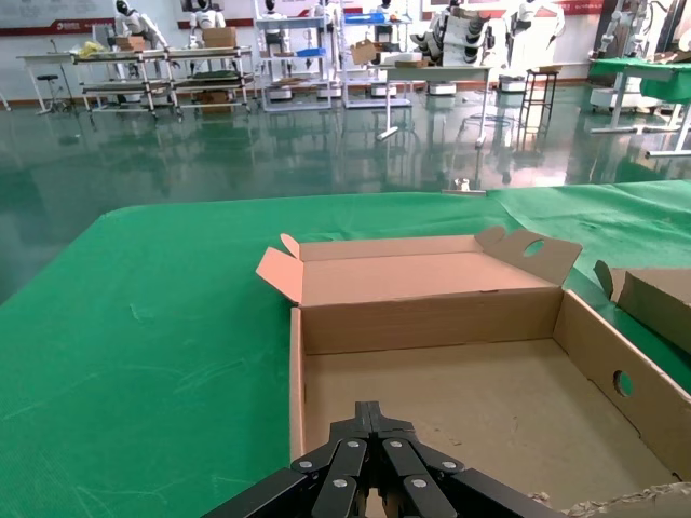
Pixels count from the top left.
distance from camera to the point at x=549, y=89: 480 centimeters.
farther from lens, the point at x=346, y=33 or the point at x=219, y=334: The point at x=346, y=33.
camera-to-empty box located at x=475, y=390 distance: 34 centimeters.
